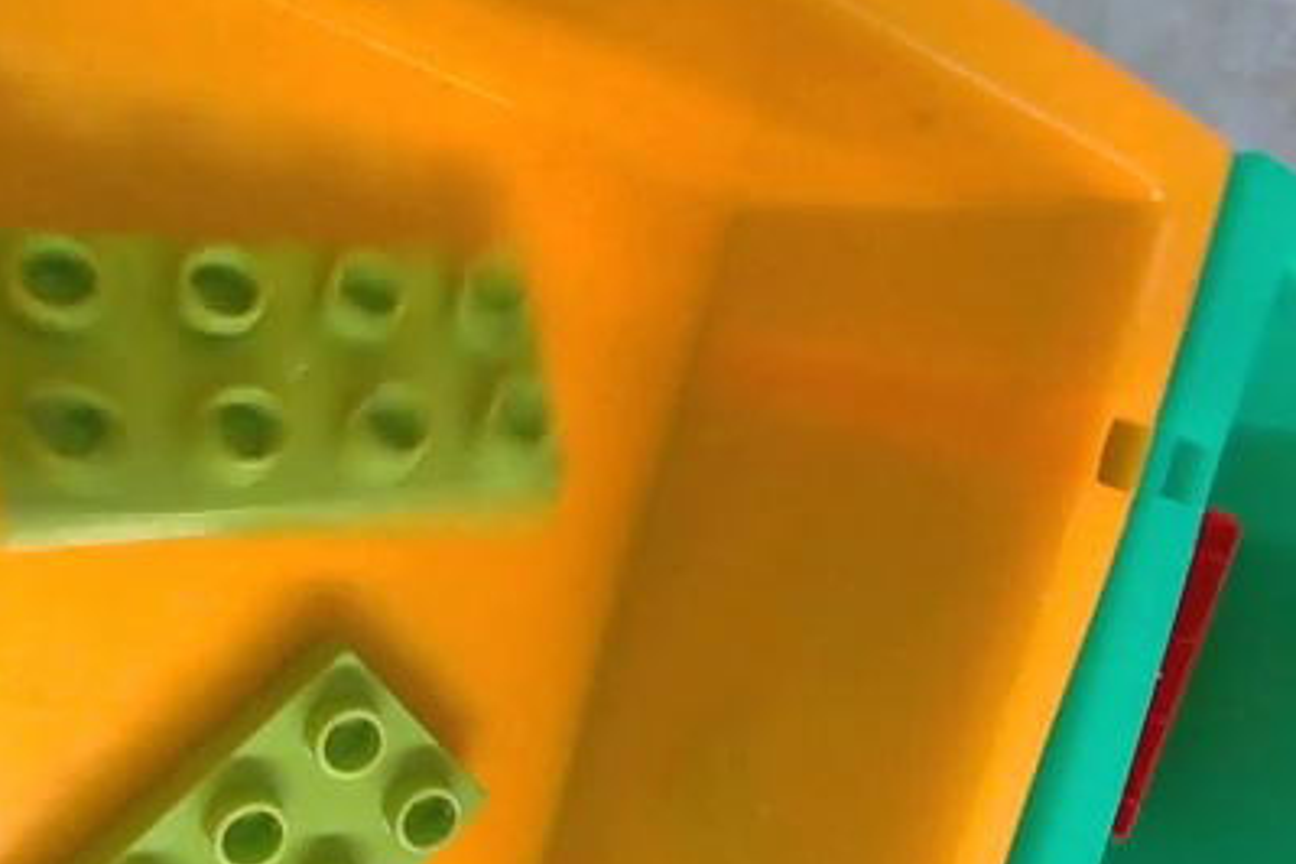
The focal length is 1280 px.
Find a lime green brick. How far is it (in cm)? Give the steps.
Position in the image: (170, 384)
Opposite edges: (261, 245), (261, 524)
Size in the image = 524 − 245 = 279 px
True size ≈ 3.1 cm
Distance from the camera = focal length × true size ÷ size in the image = 1280 × 3.1 ÷ 279 = 14.2 cm
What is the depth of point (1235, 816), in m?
0.235
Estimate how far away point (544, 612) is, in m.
0.186
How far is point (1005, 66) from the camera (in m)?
0.113
